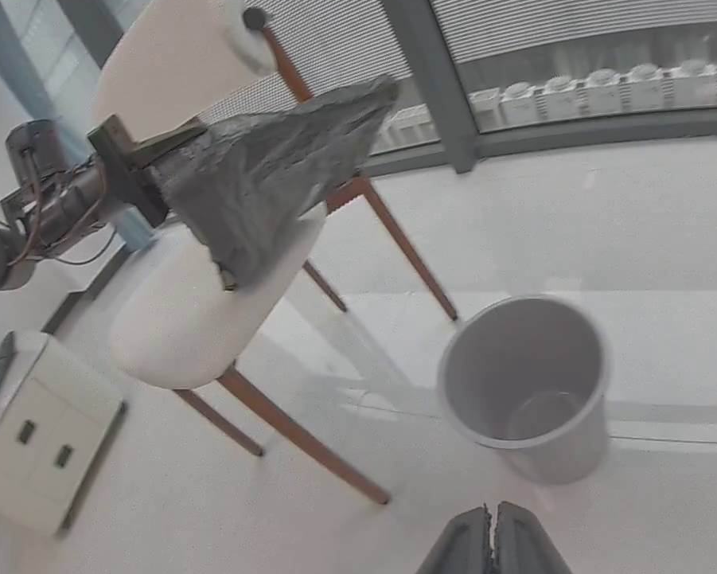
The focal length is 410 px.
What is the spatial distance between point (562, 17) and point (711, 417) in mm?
1080

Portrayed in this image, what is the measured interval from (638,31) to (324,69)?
1.04 m

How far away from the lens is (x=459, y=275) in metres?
0.91

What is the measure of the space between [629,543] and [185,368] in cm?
61.2

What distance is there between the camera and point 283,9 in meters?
1.33

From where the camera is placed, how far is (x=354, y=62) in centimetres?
133.3

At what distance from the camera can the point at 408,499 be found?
65.5 cm

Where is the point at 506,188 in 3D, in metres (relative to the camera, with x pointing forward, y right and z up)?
(1.038, 0.386, 0.270)

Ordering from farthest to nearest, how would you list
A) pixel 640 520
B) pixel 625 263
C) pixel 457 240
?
pixel 457 240
pixel 625 263
pixel 640 520

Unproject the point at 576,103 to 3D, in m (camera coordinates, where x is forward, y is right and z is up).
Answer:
(1.010, 0.597, 0.544)

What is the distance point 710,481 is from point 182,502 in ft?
3.63

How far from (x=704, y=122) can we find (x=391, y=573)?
4.050 feet

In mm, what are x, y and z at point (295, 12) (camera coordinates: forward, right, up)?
(1316, -268, 938)

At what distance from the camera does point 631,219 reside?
0.74 metres

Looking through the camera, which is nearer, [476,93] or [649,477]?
[649,477]

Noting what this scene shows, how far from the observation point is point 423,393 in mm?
779

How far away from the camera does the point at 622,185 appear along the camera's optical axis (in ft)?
2.68

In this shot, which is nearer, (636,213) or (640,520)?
(640,520)

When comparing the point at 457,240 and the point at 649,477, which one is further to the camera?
the point at 457,240

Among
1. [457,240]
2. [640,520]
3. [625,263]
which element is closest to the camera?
[640,520]

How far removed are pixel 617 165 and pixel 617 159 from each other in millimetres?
24

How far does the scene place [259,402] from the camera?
1.733 ft

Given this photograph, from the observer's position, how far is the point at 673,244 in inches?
25.33
